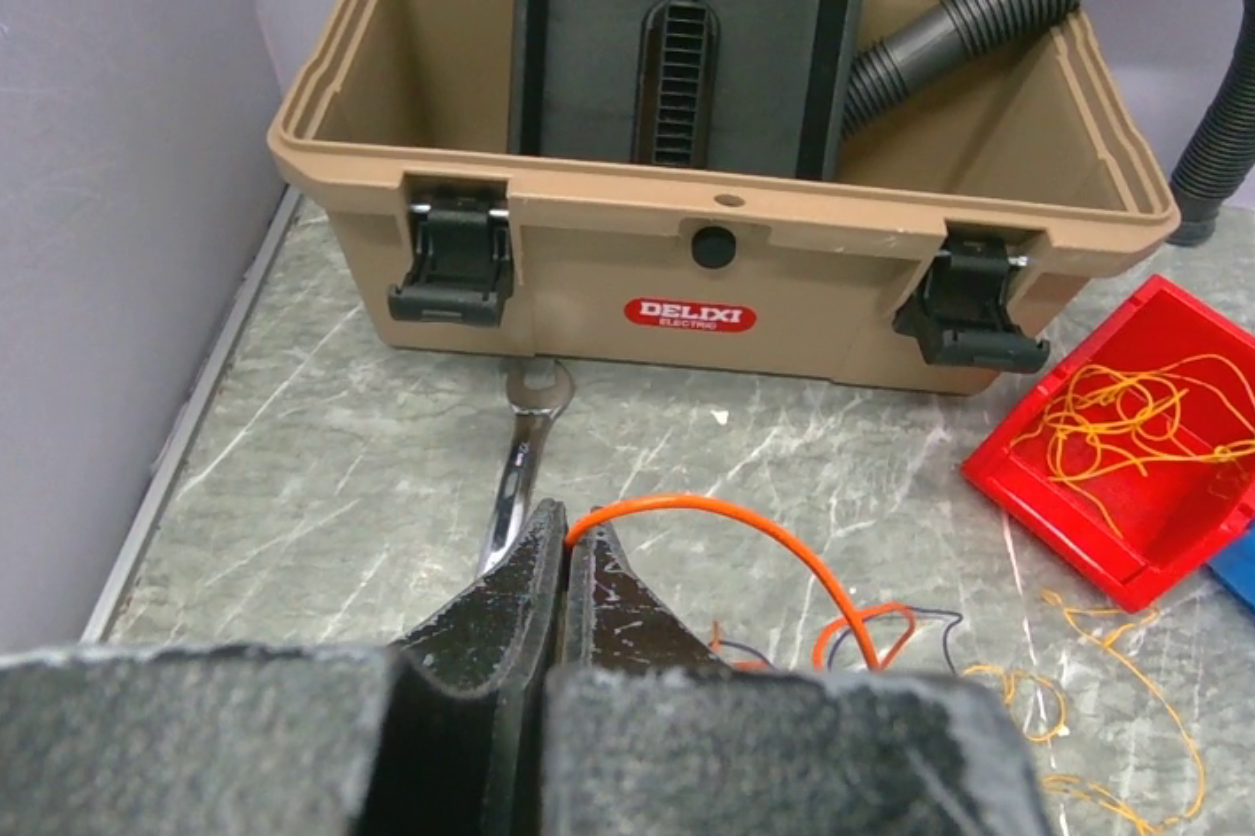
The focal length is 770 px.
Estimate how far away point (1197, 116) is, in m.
0.590
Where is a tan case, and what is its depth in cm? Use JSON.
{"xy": [1011, 154], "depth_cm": 50.4}
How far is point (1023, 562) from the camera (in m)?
0.459
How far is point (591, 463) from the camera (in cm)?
47.9
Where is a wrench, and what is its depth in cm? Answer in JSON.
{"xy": [541, 406], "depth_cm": 49.4}
